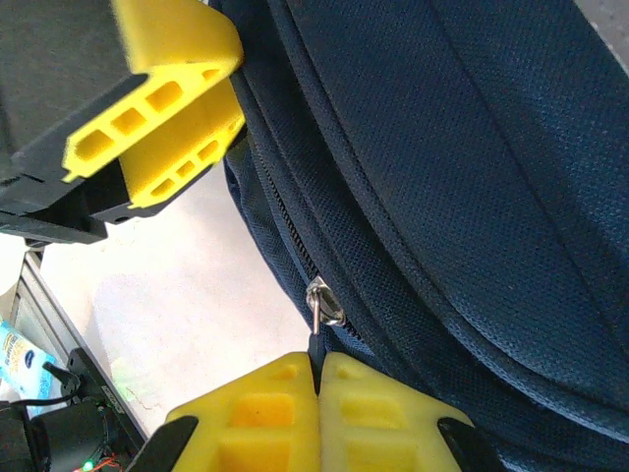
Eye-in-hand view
**What's the distance to the spot at pixel [80, 444] from the camera position?**
Somewhere near 37.7 cm.

**distance from camera to the spot at pixel [232, 298]?**
I'd estimate 30.8 cm.

**Camera-to-spot at pixel [261, 327] range?**
Its depth is about 28.9 cm.

